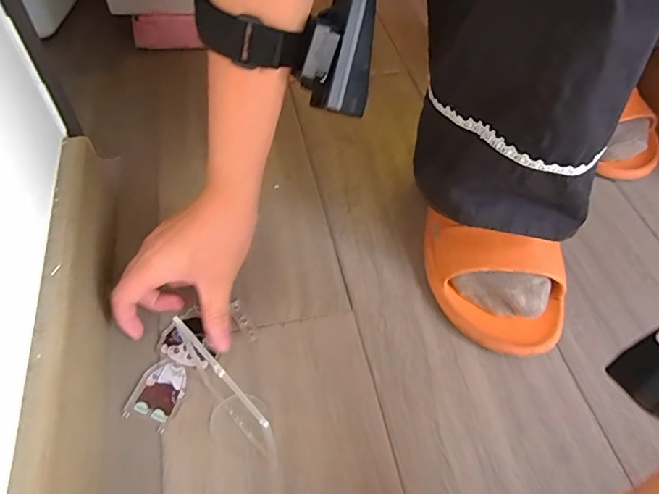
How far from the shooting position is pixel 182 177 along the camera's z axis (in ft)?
1.430

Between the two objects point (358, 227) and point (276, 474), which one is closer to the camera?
point (276, 474)

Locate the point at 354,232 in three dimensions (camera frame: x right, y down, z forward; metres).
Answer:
(0.022, -0.013, 0.417)

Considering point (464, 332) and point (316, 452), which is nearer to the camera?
point (316, 452)

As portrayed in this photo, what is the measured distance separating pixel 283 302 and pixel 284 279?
0.021m

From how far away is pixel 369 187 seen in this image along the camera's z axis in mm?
456

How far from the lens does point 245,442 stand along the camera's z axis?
1.011ft

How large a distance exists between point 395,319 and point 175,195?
0.225m

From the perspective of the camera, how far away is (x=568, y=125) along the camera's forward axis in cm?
24.7

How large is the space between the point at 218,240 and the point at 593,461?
29.1cm

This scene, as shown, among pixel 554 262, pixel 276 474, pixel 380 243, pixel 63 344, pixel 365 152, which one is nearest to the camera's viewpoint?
pixel 63 344

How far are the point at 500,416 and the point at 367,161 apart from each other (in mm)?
272

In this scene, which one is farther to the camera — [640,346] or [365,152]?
[365,152]

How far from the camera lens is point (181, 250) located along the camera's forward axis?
1.000 ft

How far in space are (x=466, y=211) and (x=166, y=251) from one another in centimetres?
20.1

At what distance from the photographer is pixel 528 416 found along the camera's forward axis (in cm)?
32.9

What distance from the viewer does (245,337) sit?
0.350 meters

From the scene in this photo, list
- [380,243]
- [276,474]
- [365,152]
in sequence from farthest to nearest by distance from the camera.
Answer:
[365,152] > [380,243] > [276,474]

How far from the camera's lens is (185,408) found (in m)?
0.318

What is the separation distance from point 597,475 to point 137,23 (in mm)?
608

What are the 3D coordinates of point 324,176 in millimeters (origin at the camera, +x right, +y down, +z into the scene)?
(-5, -69, 456)

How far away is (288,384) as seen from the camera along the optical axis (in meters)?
0.333

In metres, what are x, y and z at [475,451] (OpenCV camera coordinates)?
(0.097, 0.136, 0.311)
